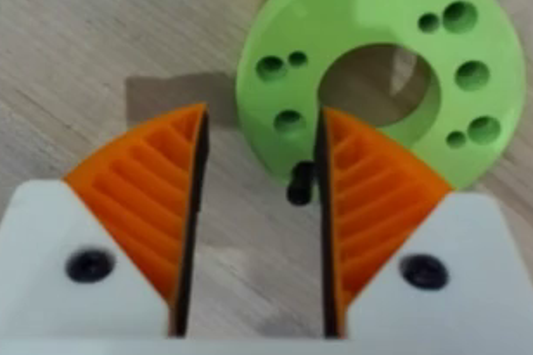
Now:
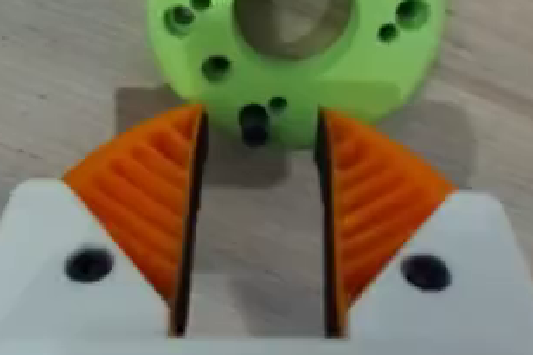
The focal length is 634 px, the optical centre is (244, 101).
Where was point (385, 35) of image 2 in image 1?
[452, 140]
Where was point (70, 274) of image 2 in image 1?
on the gripper
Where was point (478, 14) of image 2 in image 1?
[530, 134]
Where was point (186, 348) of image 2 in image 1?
on the gripper
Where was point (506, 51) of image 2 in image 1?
out of view
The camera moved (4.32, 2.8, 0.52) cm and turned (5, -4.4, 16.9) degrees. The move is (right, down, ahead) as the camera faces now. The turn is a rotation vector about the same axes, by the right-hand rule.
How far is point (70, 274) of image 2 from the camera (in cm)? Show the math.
In image 1: it moves with the camera, so can't triangulate
Depth ~ 14.1 cm
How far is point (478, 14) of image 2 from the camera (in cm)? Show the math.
In image 1: (530, 134)
Lens distortion: small
Corrected for the turn = (530, 134) rotated by (-5, 4.4, -16.9) degrees = (596, 96)
Shift in x = 596 - 478 = 118 px
Pixels from centre = 596 - 244 = 352 px
Depth = (focal length * move right - pixels from centre * move ahead) / shift = (634 * 4.32 - 352 * 0.52) / 118 = (2738.88 - 183.04) / 118 = 2555.84 / 118 = 21.7 cm
